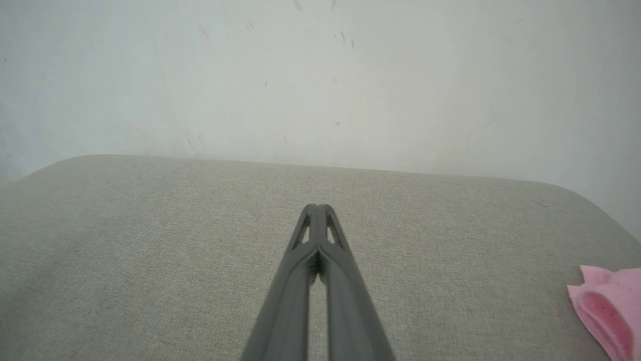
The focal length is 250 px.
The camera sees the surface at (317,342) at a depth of 18.8 cm.
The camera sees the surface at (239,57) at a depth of 49.5 cm.
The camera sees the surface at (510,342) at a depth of 18.5 cm.
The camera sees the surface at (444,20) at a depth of 39.6 cm.
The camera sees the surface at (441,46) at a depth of 41.8 cm.
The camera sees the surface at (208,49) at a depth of 49.6 cm.
